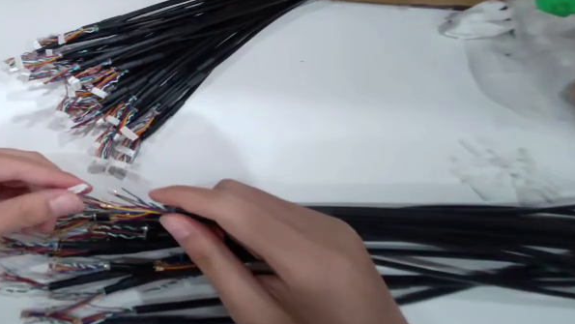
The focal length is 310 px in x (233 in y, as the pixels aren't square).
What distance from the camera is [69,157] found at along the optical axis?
0.200m

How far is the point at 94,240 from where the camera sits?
0.192m

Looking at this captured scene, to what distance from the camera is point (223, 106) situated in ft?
0.901

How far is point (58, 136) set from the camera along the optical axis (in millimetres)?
197

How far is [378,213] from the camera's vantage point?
1.026 feet

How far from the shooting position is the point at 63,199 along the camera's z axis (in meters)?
0.131

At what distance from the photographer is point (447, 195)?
0.351m

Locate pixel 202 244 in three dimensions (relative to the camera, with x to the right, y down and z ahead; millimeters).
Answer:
(-35, 52, 164)

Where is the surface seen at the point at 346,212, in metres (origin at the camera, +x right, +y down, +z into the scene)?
(0.035, 0.045, 0.301)

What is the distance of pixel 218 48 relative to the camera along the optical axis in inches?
10.21

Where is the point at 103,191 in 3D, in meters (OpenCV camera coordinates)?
(-0.113, 0.038, 0.209)

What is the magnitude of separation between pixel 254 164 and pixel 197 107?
0.230 feet

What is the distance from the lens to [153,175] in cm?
23.2
